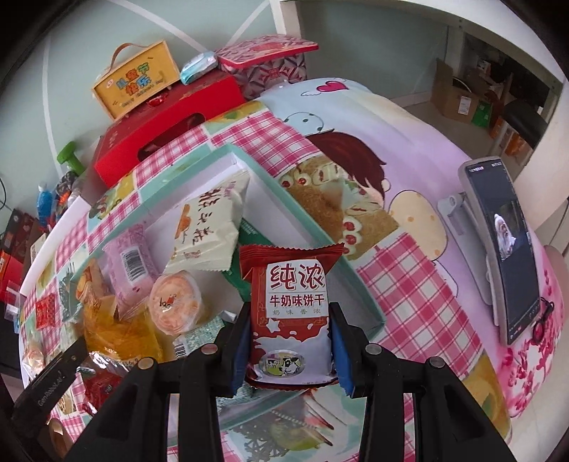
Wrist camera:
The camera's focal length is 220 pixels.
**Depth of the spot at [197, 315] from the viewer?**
12.8 cm

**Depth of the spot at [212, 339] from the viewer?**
12.5 cm

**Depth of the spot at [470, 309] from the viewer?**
12.3 cm

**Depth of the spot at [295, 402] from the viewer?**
12.0 cm

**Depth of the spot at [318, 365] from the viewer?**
8.6 cm

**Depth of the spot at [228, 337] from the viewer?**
8.2 cm

